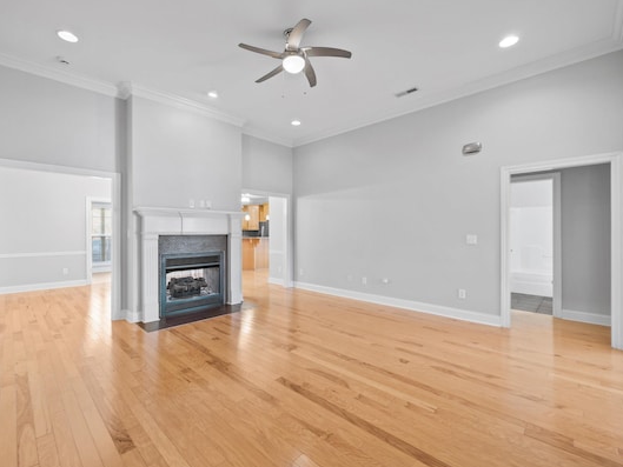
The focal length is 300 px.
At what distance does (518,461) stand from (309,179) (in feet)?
17.7

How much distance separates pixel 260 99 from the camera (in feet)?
14.7

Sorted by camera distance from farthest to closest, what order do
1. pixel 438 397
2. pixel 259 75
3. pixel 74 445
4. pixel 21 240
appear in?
pixel 21 240
pixel 259 75
pixel 438 397
pixel 74 445

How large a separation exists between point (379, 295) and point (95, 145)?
193 inches

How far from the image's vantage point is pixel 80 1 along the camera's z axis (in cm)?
250

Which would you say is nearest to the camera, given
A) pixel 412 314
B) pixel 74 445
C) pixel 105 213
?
pixel 74 445

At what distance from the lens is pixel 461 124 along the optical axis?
14.3 ft

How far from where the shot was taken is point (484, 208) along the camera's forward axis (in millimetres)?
4174

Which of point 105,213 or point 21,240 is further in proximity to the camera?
point 105,213

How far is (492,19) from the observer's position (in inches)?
113

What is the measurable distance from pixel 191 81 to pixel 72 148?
1783mm

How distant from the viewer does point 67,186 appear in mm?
6679

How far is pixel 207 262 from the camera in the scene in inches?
195

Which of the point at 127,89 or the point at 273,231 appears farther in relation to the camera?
the point at 273,231

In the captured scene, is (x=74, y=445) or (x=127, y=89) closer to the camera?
(x=74, y=445)

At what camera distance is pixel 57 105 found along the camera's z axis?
11.9 feet

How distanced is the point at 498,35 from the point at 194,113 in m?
4.09

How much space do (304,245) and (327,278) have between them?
930mm

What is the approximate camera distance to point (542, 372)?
9.16ft

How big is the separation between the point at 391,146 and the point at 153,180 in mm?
3814

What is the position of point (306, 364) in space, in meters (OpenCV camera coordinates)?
(-0.05, 1.24, 2.86)

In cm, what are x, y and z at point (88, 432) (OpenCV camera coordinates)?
(-139, 124, 184)

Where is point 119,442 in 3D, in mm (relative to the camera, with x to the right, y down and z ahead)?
(-1144, 1244, 1754)
